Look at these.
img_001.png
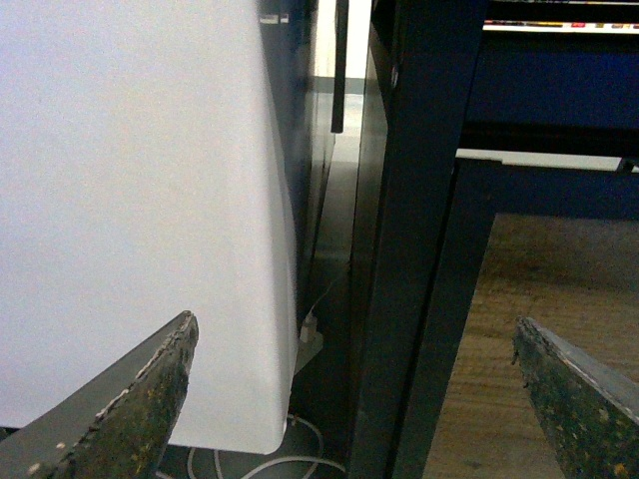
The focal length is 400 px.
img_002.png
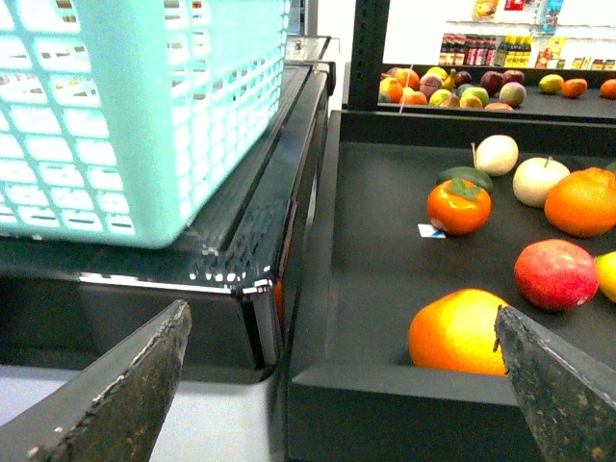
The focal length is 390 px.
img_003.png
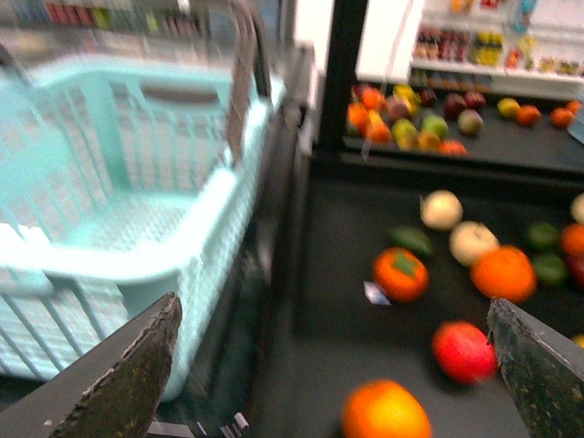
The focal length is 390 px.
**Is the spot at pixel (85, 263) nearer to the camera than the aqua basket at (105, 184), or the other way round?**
The spot at pixel (85, 263).

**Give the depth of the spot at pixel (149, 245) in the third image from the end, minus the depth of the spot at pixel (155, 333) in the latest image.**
17.0 centimetres.

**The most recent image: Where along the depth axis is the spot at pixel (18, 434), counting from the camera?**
5.6 centimetres.

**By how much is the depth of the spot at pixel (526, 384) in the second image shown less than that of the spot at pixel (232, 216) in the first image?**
15.0 centimetres.

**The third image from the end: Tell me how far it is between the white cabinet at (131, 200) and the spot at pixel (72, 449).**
20.2 centimetres.

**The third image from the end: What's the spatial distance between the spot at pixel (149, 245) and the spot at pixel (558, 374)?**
23.5 centimetres.

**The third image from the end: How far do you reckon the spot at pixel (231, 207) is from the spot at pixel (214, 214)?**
1.2 centimetres.

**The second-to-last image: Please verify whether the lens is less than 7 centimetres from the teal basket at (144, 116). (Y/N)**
N.

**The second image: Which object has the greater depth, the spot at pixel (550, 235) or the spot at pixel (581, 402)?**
The spot at pixel (550, 235).

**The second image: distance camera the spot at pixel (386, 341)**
38.0 centimetres.

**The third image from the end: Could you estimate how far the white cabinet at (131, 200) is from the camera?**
23.7 centimetres.

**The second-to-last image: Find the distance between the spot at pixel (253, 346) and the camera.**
18.5 centimetres.

